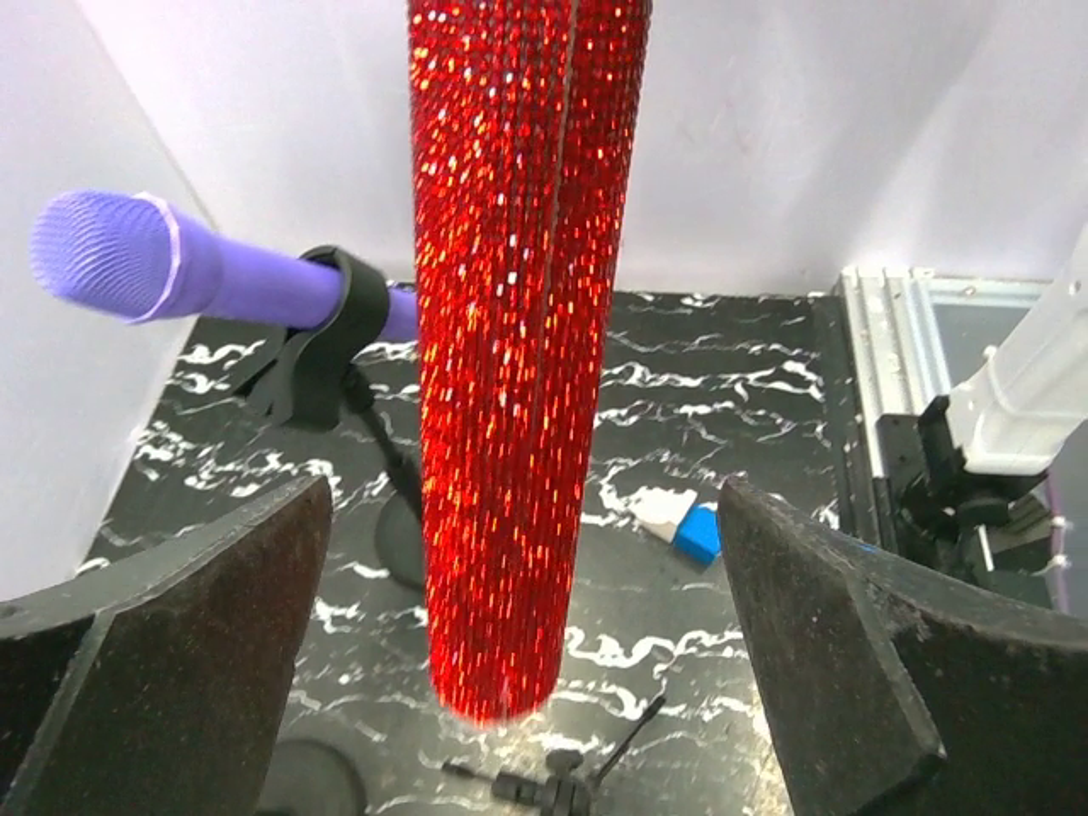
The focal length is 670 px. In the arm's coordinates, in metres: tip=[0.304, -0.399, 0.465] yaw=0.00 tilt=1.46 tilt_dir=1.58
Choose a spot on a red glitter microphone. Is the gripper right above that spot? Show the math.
Red glitter microphone: at (500, 340)
Where the gripper would land: (523, 494)
Gap right in the picture ≈ -0.002 m
Gap up in the picture ≈ 0.015 m
Picture right, in the arm's axes = (cos(yaw), sin(yaw)) = (cos(0.00), sin(0.00)) = (1.000, 0.000)
Picture up, in the arm's axes = (-sin(yaw), cos(yaw)) = (0.000, 1.000)
Move = gap right × picture right + gap up × picture up = -0.002 × (1.000, 0.000) + 0.015 × (0.000, 1.000) = (-0.002, 0.015) m
New position = tip + move = (0.304, -0.399) + (-0.002, 0.015) = (0.302, -0.384) m
Distance to move = √((-0.002)² + 0.015²) = 0.015 m
Lined up (within 0.02 m)? 0.015 < 0.02, so yes
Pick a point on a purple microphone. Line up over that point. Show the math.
Purple microphone: at (126, 255)
Where the gripper would land: (523, 494)
Gap right in the picture ≈ -0.147 m
Gap up in the picture ≈ 0.110 m
Picture right, in the arm's axes = (cos(yaw), sin(yaw)) = (cos(0.00), sin(0.00)) = (1.000, 0.000)
Picture up, in the arm's axes = (-sin(yaw), cos(yaw)) = (0.000, 1.000)
Move = gap right × picture right + gap up × picture up = -0.147 × (1.000, 0.000) + 0.110 × (0.000, 1.000) = (-0.147, 0.110) m
New position = tip + move = (0.304, -0.399) + (-0.147, 0.110) = (0.157, -0.289) m
Distance to move = √((-0.147)² + 0.110²) = 0.184 m
Lined up to begin with (within 0.02 m)? 0.184 ≥ 0.02, so no
